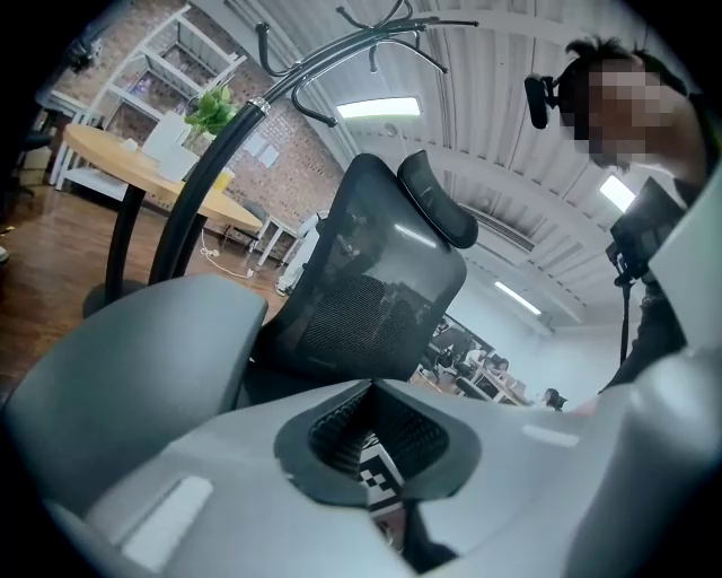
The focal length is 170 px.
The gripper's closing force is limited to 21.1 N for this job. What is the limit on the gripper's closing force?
21.1 N

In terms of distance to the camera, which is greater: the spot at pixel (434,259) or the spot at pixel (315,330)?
The spot at pixel (434,259).

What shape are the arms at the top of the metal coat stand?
Curved hooks

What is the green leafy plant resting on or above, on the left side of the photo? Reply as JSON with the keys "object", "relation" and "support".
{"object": "green leafy plant", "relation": "on", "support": "wooden table"}

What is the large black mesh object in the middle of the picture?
It is the back of an office chair.

